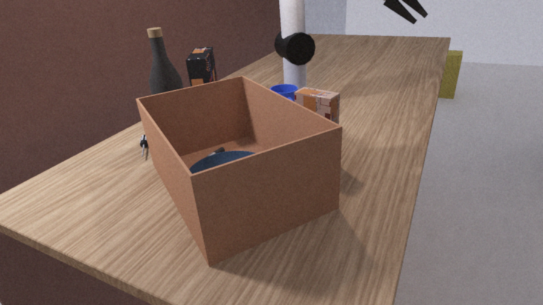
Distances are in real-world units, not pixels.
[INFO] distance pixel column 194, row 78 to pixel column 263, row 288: 65.2 centimetres
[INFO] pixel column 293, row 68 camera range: 101.9 centimetres
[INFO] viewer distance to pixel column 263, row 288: 49.3 centimetres
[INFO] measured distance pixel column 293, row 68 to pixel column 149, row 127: 50.2 centimetres
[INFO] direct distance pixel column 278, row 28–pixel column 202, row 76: 130.8 centimetres
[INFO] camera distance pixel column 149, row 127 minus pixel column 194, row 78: -28.4 centimetres
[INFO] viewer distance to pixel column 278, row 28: 211.8 centimetres
